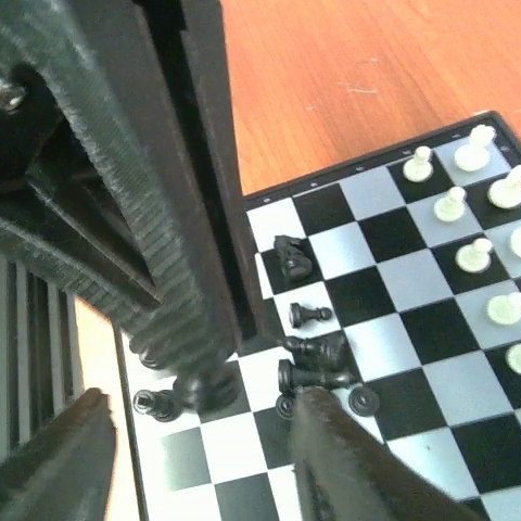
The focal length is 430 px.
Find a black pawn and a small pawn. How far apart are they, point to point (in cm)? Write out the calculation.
Black pawn: pixel (301, 315), depth ≈ 24.5 cm
Small pawn: pixel (448, 208), depth ≈ 24.8 cm
Offset across the image ≈ 10.8 cm
Depth offset = 24.8 − 24.5 = 0.3 cm
Distance = √(offset across the image² + depth offset²) = √(10.8² + 0.3²) = 10.8 cm
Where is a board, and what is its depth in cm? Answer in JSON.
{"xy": [457, 417], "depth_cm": 21.5}
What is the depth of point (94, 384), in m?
0.289
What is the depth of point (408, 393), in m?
0.225
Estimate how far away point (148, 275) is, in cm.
9.1
